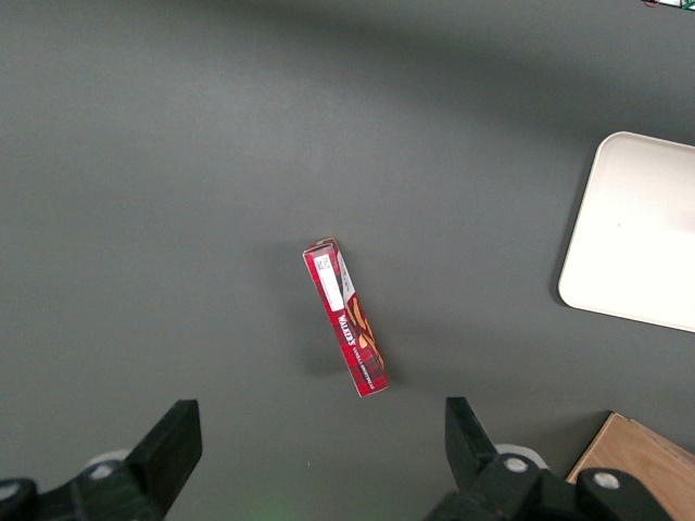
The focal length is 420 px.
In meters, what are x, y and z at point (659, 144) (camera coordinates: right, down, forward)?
(0.449, -0.176, 0.609)

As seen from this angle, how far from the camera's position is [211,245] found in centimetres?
64.0

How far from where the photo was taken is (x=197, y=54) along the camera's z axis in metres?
0.596

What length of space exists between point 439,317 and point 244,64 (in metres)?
0.470

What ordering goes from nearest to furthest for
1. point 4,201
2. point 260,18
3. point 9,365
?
point 260,18
point 4,201
point 9,365

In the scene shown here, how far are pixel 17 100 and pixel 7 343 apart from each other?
37.3 cm

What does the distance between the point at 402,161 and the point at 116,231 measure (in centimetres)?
44.4

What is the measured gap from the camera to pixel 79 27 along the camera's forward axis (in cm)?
59.1

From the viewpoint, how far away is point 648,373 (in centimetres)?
66.7

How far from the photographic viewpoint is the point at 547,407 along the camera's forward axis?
67.7cm

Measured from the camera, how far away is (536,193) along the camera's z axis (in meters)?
0.624

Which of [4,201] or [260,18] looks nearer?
[260,18]

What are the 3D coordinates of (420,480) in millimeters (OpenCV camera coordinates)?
(117, 357, 699)

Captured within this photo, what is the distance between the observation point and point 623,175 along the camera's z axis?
61.7 cm

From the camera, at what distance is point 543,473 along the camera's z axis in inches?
4.07

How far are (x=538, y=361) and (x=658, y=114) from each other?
404 millimetres

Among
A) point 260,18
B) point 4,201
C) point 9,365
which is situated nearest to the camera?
point 260,18

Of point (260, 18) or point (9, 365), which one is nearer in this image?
point (260, 18)

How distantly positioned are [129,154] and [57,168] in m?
0.112

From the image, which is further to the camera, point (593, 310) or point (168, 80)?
point (593, 310)

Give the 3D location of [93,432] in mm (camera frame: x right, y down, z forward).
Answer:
(-423, 275, 690)

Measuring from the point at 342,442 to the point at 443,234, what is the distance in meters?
0.373

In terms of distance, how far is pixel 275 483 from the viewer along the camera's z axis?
70.2 centimetres
